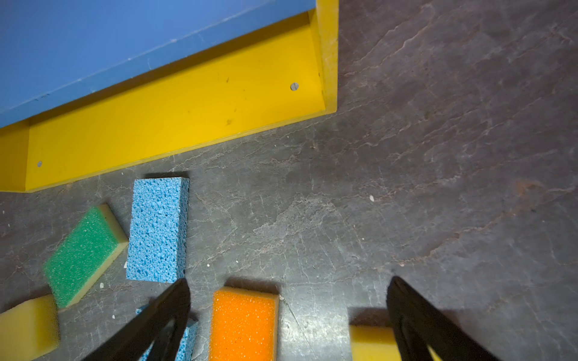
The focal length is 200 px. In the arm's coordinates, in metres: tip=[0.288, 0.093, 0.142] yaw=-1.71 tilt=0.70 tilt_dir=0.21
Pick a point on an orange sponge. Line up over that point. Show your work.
Orange sponge: at (243, 327)
Spot straight below the gripper: (317, 247)
Offset right in the picture: about -0.074 m
Offset up in the picture: about -0.072 m
Picture right, in the arm's axes = (cos(yaw), sin(yaw)) = (cos(-1.71), sin(-1.71)) = (-0.139, -0.990)
Picture up, in the arm's axes = (-sin(yaw), cos(yaw)) = (0.990, -0.139)
Move = offset right * picture right + offset up * picture up = -0.074 * (-0.139, -0.990) + (-0.072) * (0.990, -0.139) = (-0.061, 0.083) m
Target = tip + move = (0.288, 0.093) + (-0.061, 0.083) = (0.227, 0.176) m
Length of the move = sqrt((-0.061)^2 + 0.083^2) = 0.103 m
Lined up before moving (within 0.02 m)? 0.103 >= 0.02, so no
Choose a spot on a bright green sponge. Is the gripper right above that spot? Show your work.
Bright green sponge: at (97, 241)
Spot straight below the gripper: (317, 247)
Offset right in the picture: about -0.286 m
Offset up in the picture: about 0.002 m
Picture right, in the arm's axes = (cos(yaw), sin(yaw)) = (cos(-1.71), sin(-1.71)) = (-0.139, -0.990)
Picture up, in the arm's axes = (-sin(yaw), cos(yaw)) = (0.990, -0.139)
Move = offset right * picture right + offset up * picture up = -0.286 * (-0.139, -0.990) + 0.002 * (0.990, -0.139) = (0.042, 0.283) m
Target = tip + move = (0.288, 0.093) + (0.042, 0.283) = (0.330, 0.376) m
Length of the move = sqrt(0.042^2 + 0.283^2) = 0.286 m
Lined up (within 0.02 m)? 0.286 >= 0.02, so no
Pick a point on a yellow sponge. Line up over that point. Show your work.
Yellow sponge: at (374, 345)
Spot straight below the gripper: (317, 247)
Offset right in the picture: about 0.049 m
Offset up in the picture: about -0.069 m
Picture right, in the arm's axes = (cos(yaw), sin(yaw)) = (cos(-1.71), sin(-1.71)) = (-0.139, -0.990)
Picture up, in the arm's axes = (-sin(yaw), cos(yaw)) = (0.990, -0.139)
Move = offset right * picture right + offset up * picture up = 0.049 * (-0.139, -0.990) + (-0.069) * (0.990, -0.139) = (-0.075, -0.039) m
Target = tip + move = (0.288, 0.093) + (-0.075, -0.039) = (0.213, 0.054) m
Length of the move = sqrt((-0.075)^2 + (-0.039)^2) = 0.085 m
Lined up before moving (within 0.02 m)? 0.085 >= 0.02, so no
